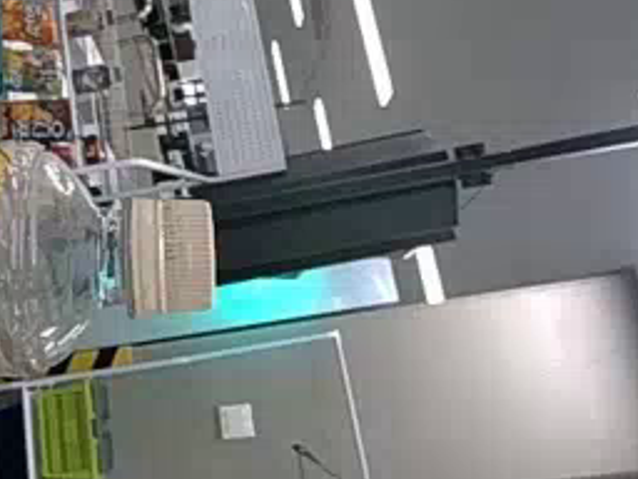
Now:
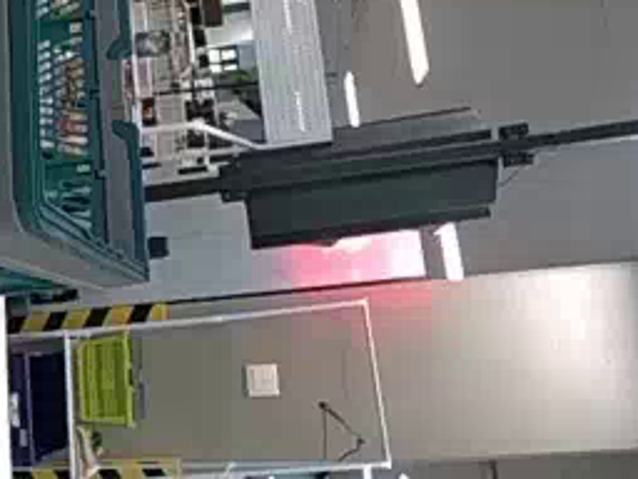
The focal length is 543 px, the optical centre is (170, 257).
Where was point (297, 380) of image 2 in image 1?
[271, 420]
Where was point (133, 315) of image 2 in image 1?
[97, 361]
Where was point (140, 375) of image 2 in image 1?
[106, 424]
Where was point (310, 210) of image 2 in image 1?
[266, 244]
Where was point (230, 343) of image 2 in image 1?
[200, 383]
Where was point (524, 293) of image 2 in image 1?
[505, 314]
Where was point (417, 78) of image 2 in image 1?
[382, 101]
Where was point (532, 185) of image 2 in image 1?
[502, 202]
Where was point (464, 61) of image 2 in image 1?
[426, 82]
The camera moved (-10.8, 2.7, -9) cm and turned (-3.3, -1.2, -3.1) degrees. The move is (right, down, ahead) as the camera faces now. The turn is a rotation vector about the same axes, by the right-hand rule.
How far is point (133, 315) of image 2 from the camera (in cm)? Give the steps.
Same point in image 1: (97, 361)
Lens distortion: small
Corrected for the turn = (97, 361) rotated by (3.3, 1.2, 3.1) degrees = (105, 325)
Disparity in x = 105 - 133 = -28 px
Pixels from centre = 105 - 170 = -65 px
Depth = (focal length · move right - pixels from centre · move ahead) / disparity = (543 · (-10.8) - (-65) · (-9)) / (-28) = (-5864.4 - 585) / (-28) = -6449.4 / (-28) = 230.3 cm
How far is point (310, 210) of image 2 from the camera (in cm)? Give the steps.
Same point in image 1: (266, 244)
Lens distortion: small
Corrected for the turn = (266, 244) rotated by (3.3, 1.2, 3.1) degrees = (279, 218)
Disparity in x = 279 - 310 = -31 px
Pixels from centre = 279 - 170 = 109 px
Depth = (focal length · move right - pixels from centre · move ahead) / disparity = (543 · (-10.8) - 109 · (-9)) / (-31) = (-5864.4 - (-981)) / (-31) = -4883.4 / (-31) = 157.5 cm
